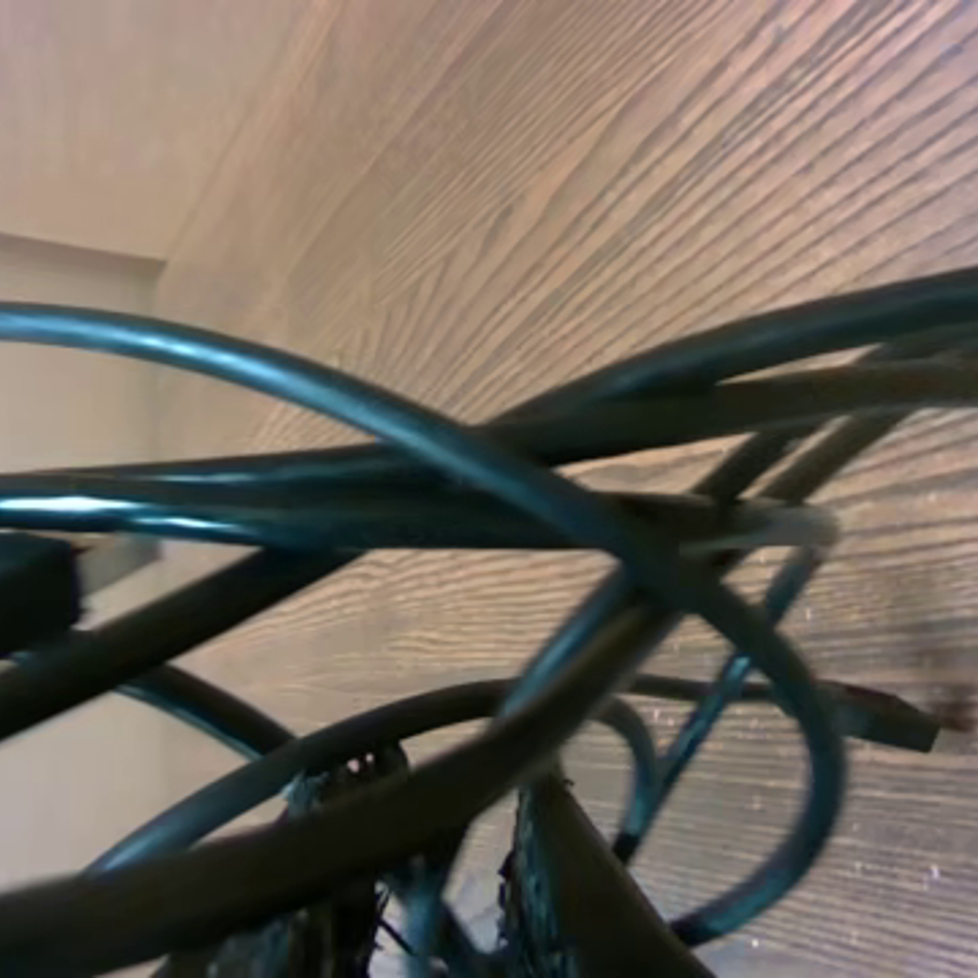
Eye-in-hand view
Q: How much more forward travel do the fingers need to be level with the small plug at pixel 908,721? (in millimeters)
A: 102 millimeters
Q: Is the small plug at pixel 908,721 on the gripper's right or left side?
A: Right
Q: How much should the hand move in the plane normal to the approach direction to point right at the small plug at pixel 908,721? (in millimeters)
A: Right 112 millimeters, then down 72 millimeters
